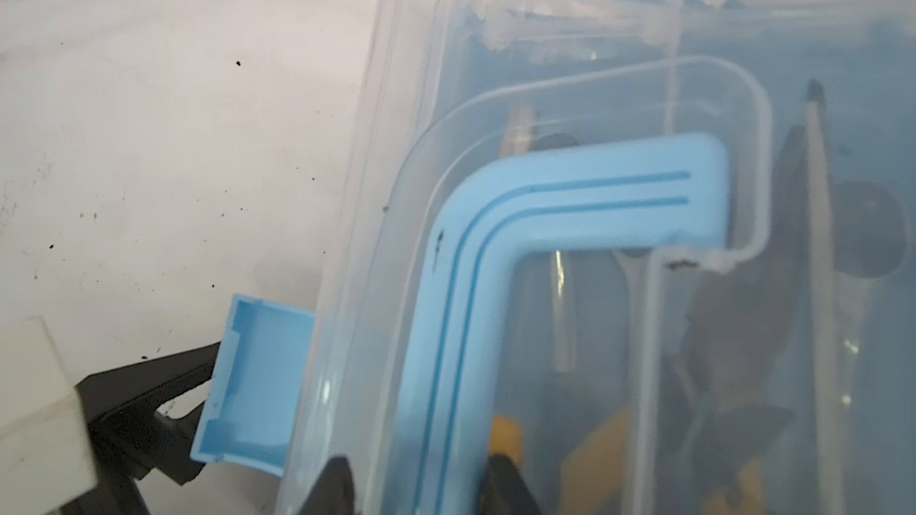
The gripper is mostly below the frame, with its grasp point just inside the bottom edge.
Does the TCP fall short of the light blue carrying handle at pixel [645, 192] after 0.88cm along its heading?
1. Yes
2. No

1

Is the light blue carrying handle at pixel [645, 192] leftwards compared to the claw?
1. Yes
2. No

2

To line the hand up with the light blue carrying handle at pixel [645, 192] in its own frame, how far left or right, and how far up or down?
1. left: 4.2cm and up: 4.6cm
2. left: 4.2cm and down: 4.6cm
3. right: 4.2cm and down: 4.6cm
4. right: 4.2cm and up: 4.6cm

4

